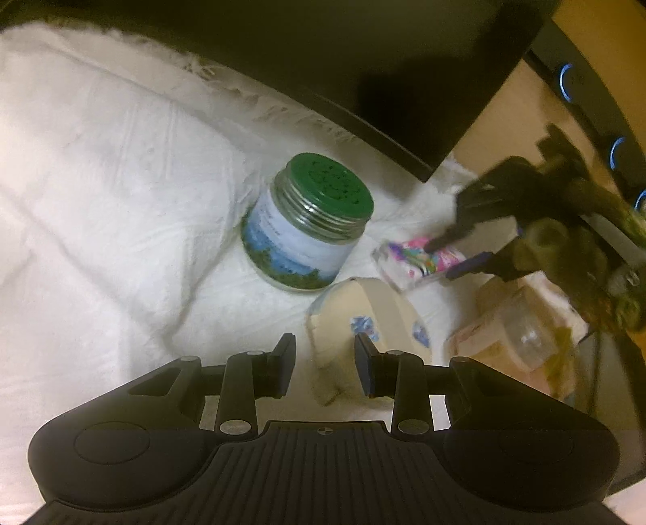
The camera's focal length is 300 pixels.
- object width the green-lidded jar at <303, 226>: 7.1 centimeters
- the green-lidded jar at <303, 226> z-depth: 18.4 centimeters
